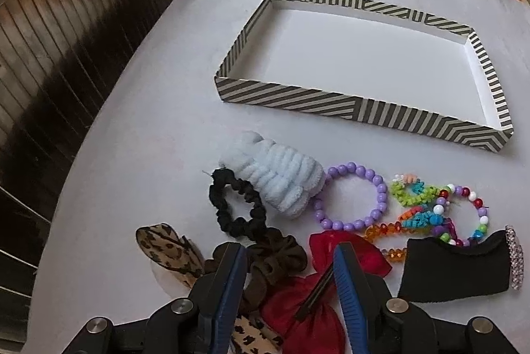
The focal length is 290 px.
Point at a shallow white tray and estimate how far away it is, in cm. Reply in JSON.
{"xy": [315, 53], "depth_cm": 35.1}
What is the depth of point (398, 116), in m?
0.271
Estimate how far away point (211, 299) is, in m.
0.078
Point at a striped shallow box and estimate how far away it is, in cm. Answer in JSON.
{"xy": [234, 89], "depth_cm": 29.2}
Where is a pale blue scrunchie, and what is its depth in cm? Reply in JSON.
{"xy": [286, 177], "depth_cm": 22.2}
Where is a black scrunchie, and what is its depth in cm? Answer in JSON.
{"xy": [255, 228], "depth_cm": 21.1}
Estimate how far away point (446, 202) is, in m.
0.232
